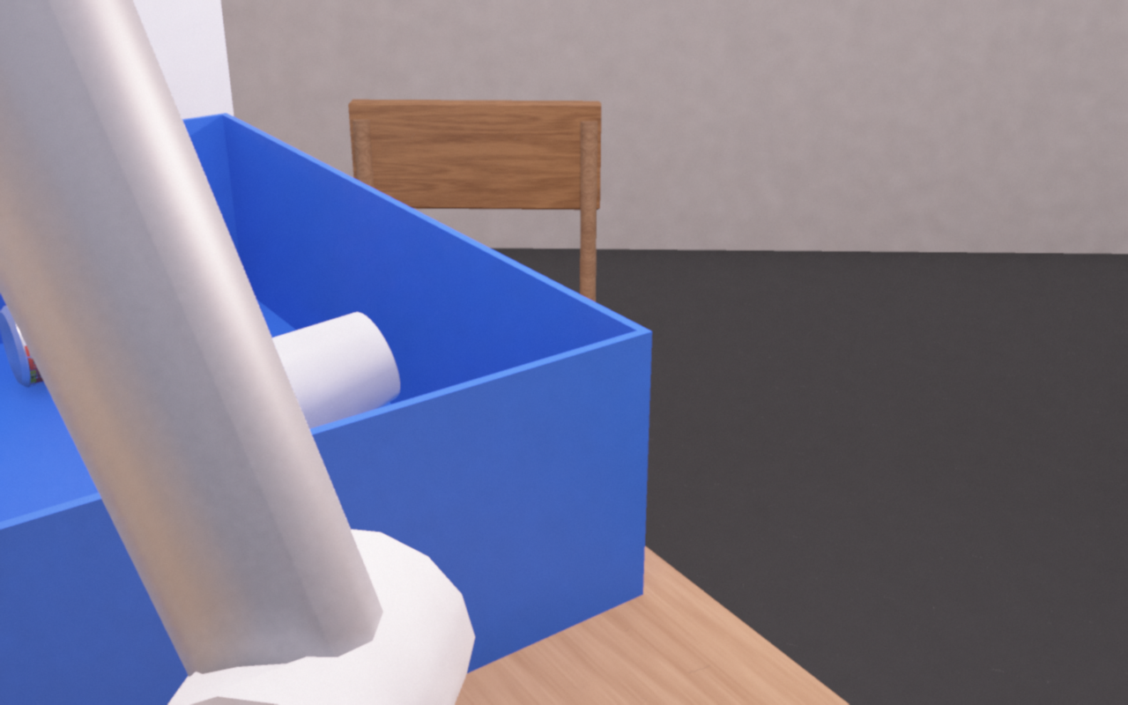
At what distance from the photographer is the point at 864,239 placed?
12.530 ft

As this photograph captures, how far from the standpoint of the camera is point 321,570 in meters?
0.32

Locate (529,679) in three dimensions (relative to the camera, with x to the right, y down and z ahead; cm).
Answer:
(-1.9, 17.5, 65.1)

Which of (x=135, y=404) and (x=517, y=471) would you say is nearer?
(x=135, y=404)

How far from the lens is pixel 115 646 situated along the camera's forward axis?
52.2 centimetres

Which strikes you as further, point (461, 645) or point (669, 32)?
point (669, 32)

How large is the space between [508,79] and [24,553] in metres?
3.28

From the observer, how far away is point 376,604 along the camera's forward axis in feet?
1.11

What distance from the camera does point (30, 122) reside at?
0.26 meters

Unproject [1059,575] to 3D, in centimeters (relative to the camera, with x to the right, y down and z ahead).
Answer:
(91.7, 41.2, 225.0)

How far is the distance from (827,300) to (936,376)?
52.3 centimetres

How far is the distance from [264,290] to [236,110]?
2.78 meters

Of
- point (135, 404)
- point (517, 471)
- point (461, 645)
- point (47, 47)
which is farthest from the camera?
point (517, 471)

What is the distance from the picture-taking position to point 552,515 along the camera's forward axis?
0.65 meters

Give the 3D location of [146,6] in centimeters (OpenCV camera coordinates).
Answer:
(-40.9, -33.9, 119.2)

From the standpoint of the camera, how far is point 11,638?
493 millimetres

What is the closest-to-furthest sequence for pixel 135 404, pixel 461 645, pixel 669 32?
pixel 135 404, pixel 461 645, pixel 669 32

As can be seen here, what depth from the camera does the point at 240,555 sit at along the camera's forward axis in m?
0.30

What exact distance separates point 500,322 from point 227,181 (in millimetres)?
453

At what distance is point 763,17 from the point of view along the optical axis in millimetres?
3543

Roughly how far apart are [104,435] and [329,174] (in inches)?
25.94

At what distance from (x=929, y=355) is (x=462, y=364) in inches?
98.92

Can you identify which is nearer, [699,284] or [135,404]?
[135,404]
